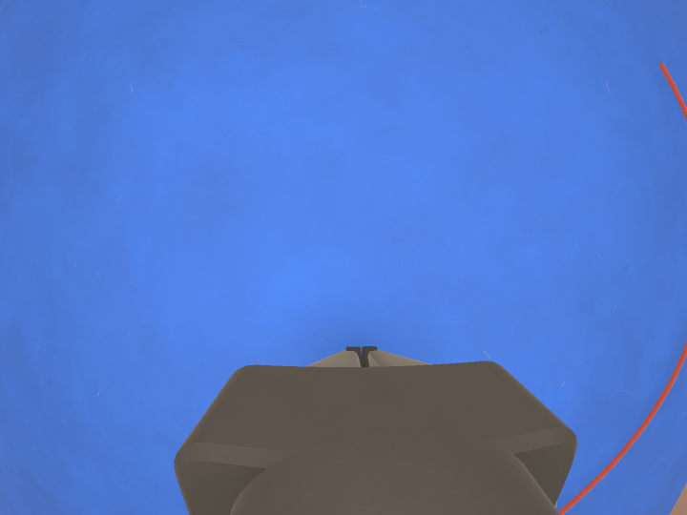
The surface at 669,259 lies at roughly 16.0 cm from the camera.
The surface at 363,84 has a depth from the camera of 15.3 cm.
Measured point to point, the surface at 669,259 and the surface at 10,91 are 51.3 cm apart.
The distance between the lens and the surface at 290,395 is 8.0 cm.
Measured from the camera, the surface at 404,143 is 15.5 cm away.
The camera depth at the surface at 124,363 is 16.4 cm.
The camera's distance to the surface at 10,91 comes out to 14.9 cm.
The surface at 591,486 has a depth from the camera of 17.0 cm.
